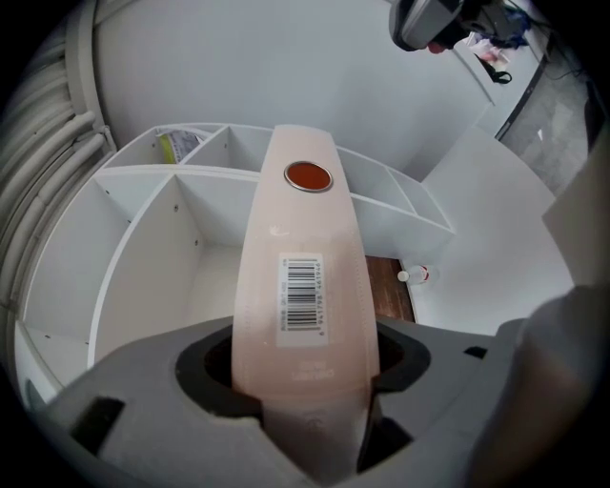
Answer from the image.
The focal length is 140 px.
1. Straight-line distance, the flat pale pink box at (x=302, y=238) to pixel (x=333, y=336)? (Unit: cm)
About 6.1 centimeters, straight-line.
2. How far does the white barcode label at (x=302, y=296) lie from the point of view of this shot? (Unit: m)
It's about 0.076 meters away.
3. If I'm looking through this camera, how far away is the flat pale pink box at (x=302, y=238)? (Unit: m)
Close to 0.093 meters.
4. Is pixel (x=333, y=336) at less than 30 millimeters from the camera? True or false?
false
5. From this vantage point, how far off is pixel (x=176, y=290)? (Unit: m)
Depth: 0.227 meters.
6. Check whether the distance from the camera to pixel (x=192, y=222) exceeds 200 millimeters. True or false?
true
